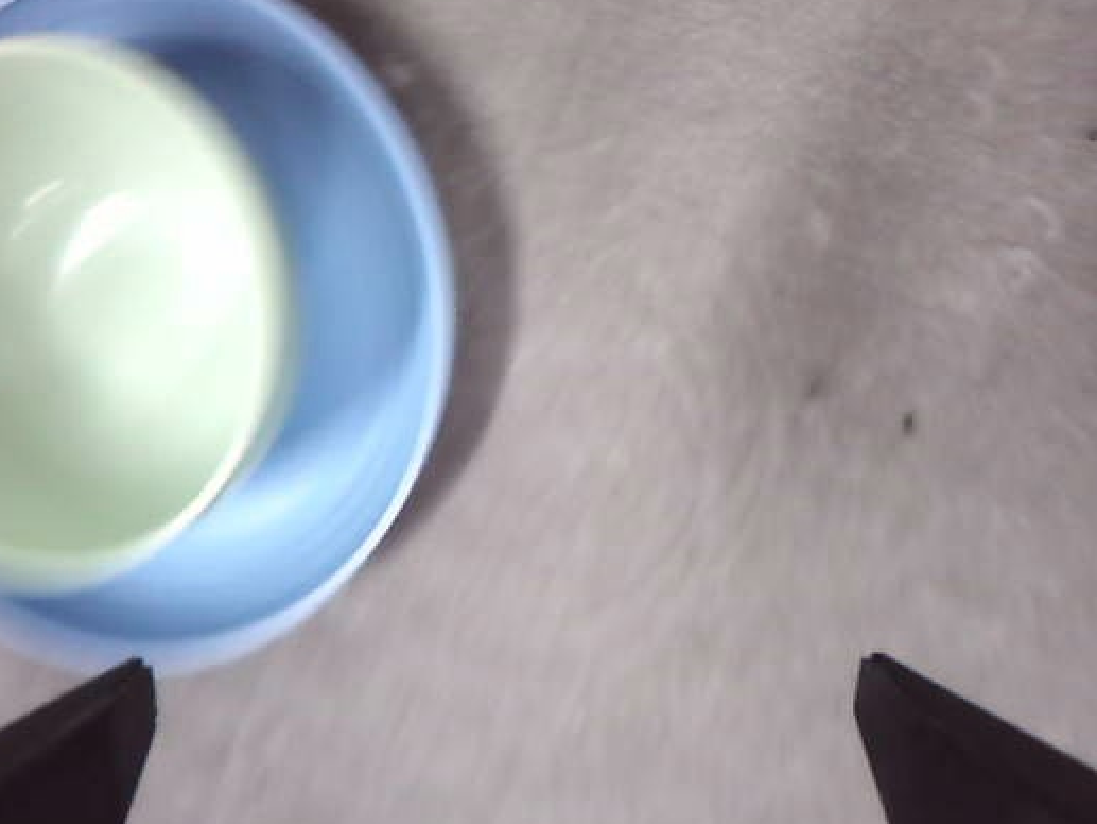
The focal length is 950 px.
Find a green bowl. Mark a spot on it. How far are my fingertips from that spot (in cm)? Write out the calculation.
Where the fingertips would meet: pixel (512, 687), depth: about 12.3 cm
Green bowl: pixel (56, 313), depth: about 29.3 cm
Forward = object depth - fingertip depth = 29.3 - 12.3 = 17.0 cm
Right of the fingertips: about -13.8 cm
Down from the fingertips: about -7.4 cm
Distance = sqrt(forward^2 + right^2 + down^2) = sqrt(17.0^2 + (-13.8)^2 + (-7.4)^2) = 23.1 cm
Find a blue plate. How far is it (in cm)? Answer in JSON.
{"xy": [279, 546], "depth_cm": 28.4}
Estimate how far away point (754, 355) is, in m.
0.25
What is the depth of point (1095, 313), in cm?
23.3
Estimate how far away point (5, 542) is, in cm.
25.8
